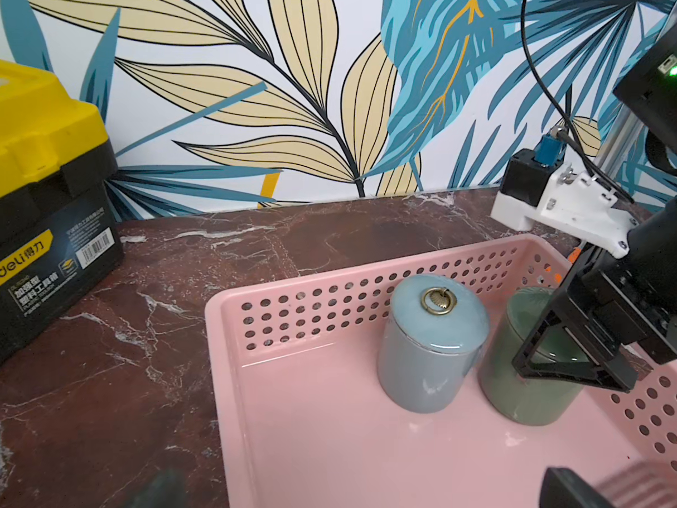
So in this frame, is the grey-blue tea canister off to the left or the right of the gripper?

right

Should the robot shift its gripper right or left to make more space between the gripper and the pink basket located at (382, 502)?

left

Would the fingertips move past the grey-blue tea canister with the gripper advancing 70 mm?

no

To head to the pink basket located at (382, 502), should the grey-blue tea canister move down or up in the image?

down

